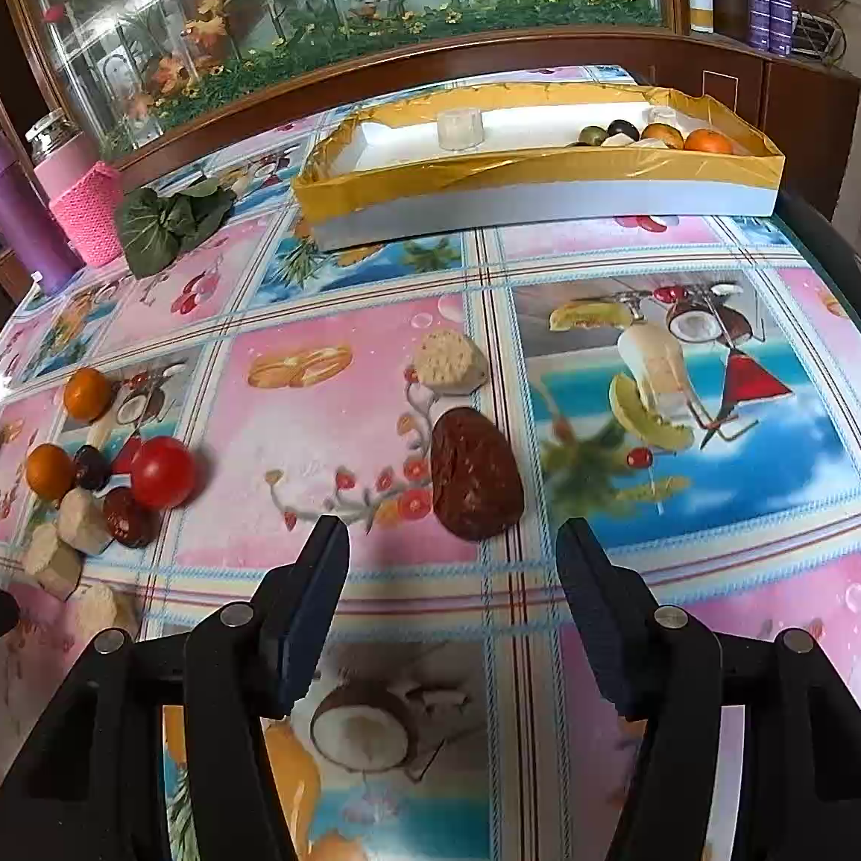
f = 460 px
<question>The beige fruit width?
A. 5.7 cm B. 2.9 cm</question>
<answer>B</answer>
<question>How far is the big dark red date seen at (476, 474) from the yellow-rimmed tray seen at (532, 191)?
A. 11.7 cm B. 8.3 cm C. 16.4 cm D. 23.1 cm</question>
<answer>C</answer>
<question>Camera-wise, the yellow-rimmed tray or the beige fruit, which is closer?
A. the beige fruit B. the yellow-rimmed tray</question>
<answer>A</answer>
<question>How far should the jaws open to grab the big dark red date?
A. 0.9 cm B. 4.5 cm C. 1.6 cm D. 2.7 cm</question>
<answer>D</answer>
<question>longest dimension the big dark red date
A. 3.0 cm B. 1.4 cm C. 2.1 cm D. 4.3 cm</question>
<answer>D</answer>
